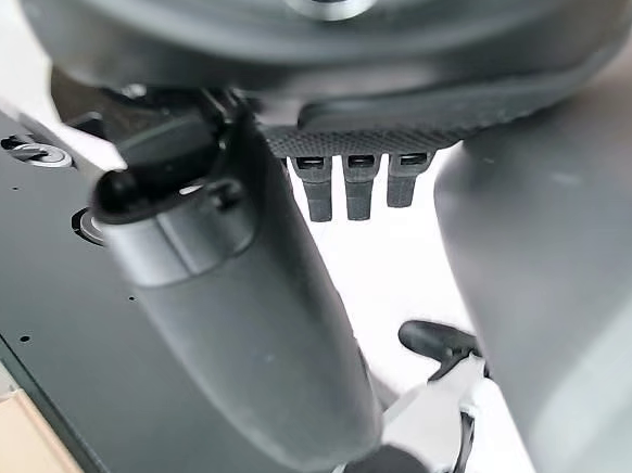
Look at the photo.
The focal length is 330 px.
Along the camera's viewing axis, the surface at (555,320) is 2.9 inches out.
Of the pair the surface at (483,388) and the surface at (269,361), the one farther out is the surface at (483,388).
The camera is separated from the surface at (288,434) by 2.6 inches.
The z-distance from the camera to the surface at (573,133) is 3.2 inches.
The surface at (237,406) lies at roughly 2.4 inches from the camera.
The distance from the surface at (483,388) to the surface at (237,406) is 20.0 inches.
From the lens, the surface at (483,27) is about 1.7 inches away.
